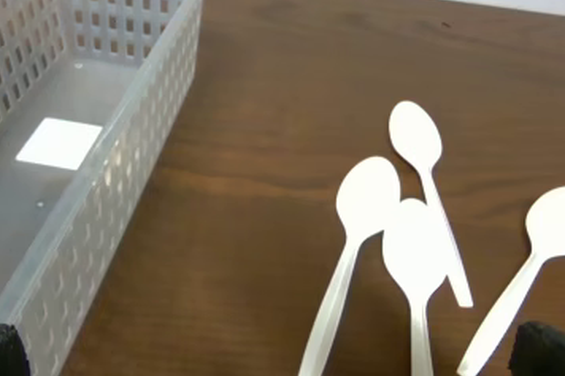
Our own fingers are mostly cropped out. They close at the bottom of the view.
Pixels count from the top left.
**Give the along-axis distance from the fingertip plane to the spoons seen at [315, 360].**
about 4.6 inches

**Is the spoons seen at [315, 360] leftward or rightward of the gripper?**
right

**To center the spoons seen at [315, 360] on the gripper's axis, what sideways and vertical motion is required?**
right: 1.0 inches; down: 4.4 inches

